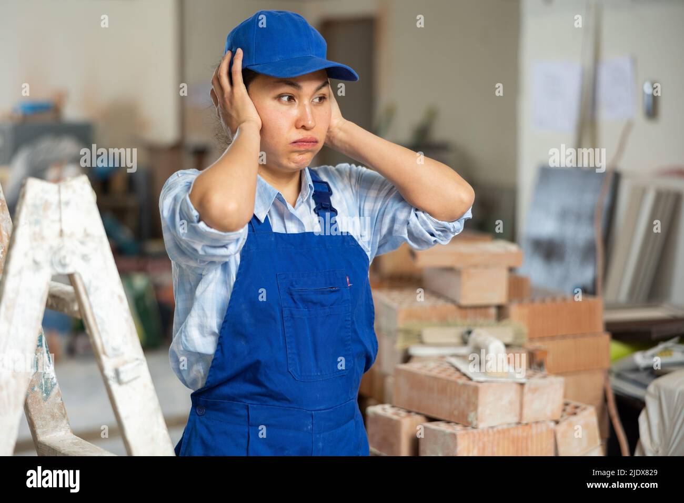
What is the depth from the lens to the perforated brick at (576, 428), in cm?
241.8
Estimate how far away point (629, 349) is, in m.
3.471
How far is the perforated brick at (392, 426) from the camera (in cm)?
246.3
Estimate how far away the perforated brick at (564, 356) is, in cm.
303.5
